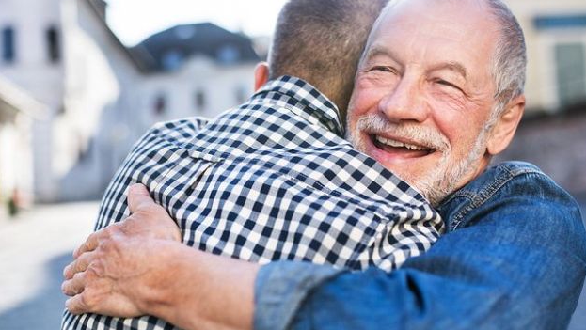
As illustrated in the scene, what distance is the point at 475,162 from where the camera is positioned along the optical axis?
203cm

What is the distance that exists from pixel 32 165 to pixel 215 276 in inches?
1207

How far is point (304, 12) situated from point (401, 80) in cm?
44

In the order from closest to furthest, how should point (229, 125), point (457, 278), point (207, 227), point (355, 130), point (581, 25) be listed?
point (457, 278) < point (207, 227) < point (229, 125) < point (355, 130) < point (581, 25)

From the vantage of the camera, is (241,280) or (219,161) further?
(219,161)

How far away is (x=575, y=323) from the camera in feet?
19.8

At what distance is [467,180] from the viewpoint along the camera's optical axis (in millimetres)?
2032

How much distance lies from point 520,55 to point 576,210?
2.19ft

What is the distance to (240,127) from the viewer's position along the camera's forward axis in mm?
1680

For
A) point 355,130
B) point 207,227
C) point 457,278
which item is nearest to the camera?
point 457,278

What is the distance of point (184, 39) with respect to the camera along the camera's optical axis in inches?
2147

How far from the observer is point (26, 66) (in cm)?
3217

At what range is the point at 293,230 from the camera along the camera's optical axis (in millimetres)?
1359

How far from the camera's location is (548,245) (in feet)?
4.33

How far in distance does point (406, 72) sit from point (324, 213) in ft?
2.36

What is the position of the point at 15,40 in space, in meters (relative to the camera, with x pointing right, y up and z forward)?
(-12.33, 5.51, 31.47)

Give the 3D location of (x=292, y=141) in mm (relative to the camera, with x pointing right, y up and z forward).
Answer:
(-2, 54, 1620)

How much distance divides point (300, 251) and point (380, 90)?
0.79 m

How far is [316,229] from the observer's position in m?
1.34

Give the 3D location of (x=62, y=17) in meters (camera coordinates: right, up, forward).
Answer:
(-10.31, 6.60, 31.71)

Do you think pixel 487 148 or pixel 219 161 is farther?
pixel 487 148

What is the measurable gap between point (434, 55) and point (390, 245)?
73cm

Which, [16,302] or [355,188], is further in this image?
[16,302]
